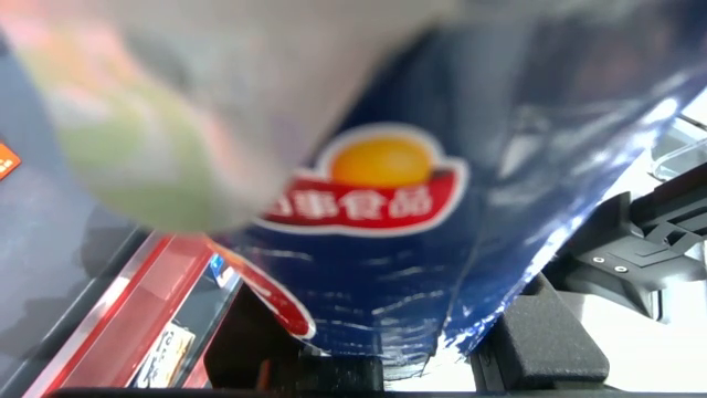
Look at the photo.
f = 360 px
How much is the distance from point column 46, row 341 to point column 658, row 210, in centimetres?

Point column 658, row 210 lies at a distance from point column 46, row 341 of about 32.8 cm.

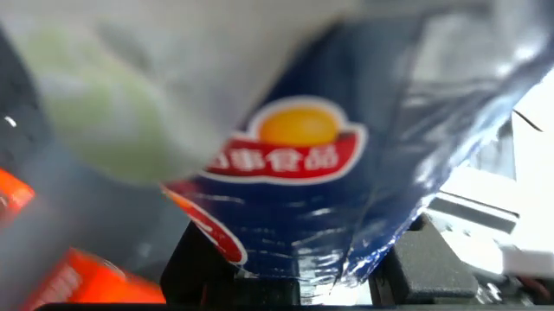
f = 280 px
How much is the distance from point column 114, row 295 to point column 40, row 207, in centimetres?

Point column 40, row 207 lies at a distance from point column 114, row 295 of about 19.5 cm.

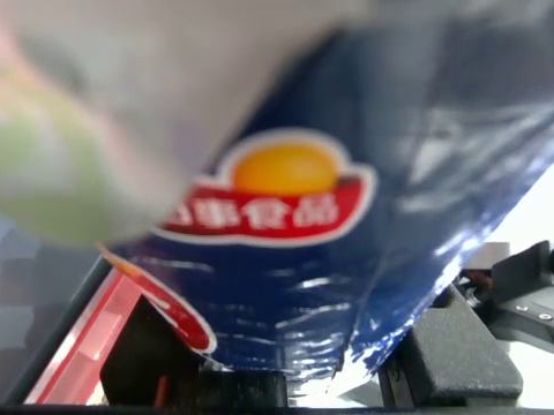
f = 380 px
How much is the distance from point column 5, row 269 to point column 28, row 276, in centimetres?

Point column 28, row 276 lies at a distance from point column 5, row 269 of about 1.2 cm.

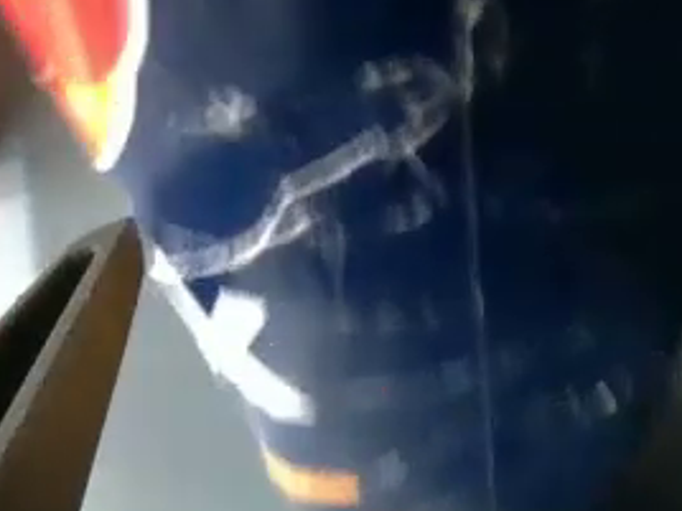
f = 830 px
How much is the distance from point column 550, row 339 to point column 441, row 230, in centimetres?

Point column 441, row 230 lies at a distance from point column 550, row 339 of about 2.0 cm.

